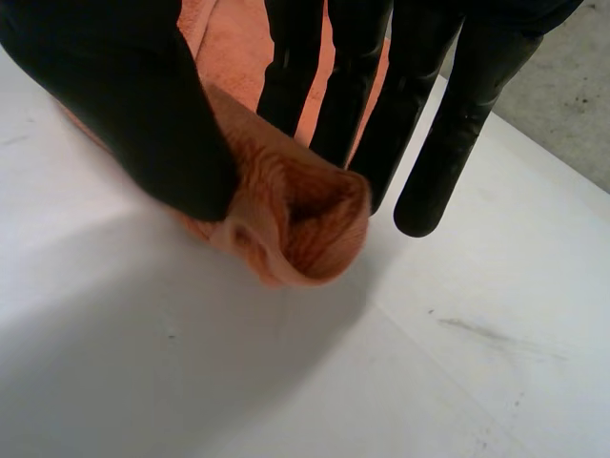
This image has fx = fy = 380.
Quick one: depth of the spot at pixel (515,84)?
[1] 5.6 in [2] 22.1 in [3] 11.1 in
[2]
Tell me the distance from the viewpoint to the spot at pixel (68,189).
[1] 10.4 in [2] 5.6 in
[2]
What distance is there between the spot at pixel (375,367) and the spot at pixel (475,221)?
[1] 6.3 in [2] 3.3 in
[1]
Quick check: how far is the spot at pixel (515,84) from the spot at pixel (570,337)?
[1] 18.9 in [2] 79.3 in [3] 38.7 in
[1]
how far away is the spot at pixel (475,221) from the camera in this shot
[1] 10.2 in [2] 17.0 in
[1]
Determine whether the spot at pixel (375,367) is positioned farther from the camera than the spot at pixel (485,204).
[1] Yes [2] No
[2]
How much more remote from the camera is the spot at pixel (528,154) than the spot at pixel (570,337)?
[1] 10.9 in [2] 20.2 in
[1]
